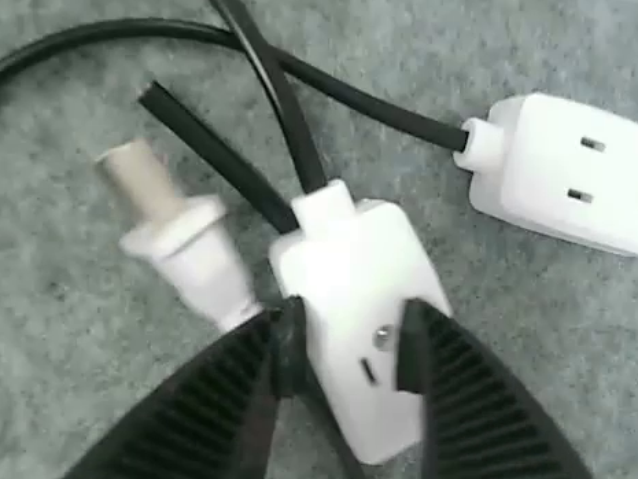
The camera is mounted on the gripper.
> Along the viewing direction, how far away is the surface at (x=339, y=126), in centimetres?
Maybe 12.7 cm.
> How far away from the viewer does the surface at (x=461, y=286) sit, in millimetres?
It's 141 mm away.
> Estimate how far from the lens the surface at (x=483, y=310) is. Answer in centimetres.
About 14.3 cm.
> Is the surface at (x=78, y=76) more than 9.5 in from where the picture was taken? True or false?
False
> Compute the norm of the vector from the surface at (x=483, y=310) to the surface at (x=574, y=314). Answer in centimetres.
Estimated: 2.6 cm.
